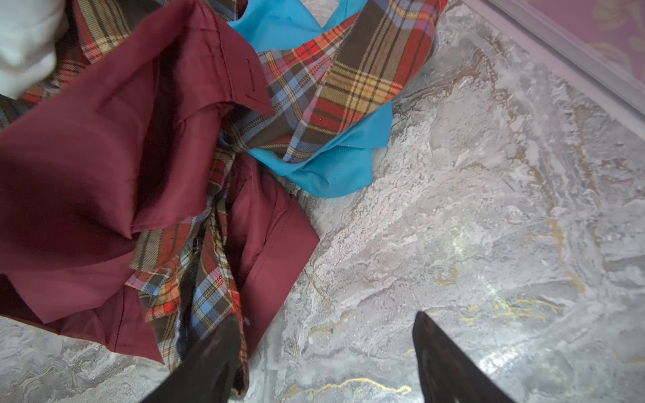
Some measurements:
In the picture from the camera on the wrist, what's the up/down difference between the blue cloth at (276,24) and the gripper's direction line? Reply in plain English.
Target offset 12.7 centimeters up.
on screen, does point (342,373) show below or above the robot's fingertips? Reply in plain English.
In the photo, point (342,373) is below the robot's fingertips.
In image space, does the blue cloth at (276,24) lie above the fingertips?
Yes.
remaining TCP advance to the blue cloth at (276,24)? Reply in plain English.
Around 19.5 centimeters to go.
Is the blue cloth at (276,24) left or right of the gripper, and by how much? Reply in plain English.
4.1 centimeters to the left.
